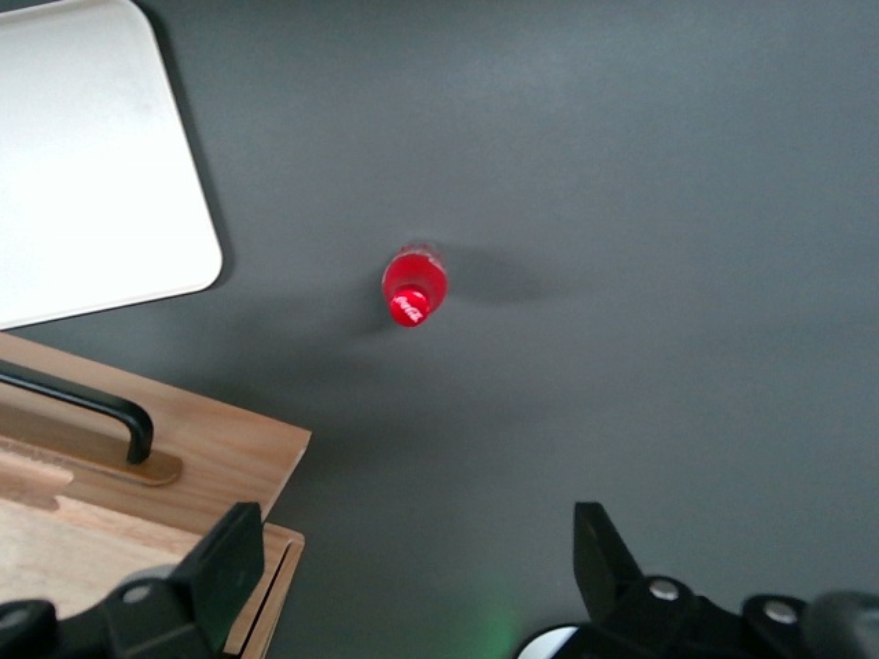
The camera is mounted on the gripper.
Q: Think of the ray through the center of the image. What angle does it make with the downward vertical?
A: 16 deg
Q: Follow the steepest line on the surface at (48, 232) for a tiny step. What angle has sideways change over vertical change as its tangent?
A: 90 deg
